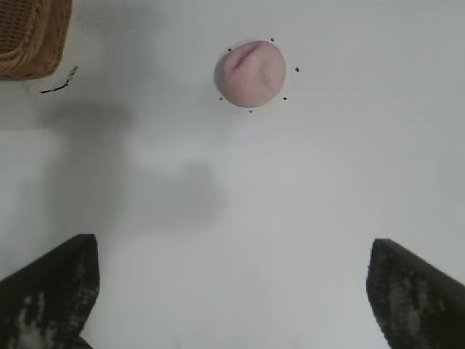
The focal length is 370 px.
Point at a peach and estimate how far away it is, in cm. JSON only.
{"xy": [251, 73], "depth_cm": 36.2}
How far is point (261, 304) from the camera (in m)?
0.344
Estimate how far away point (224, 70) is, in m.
0.380
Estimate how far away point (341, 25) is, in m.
0.418
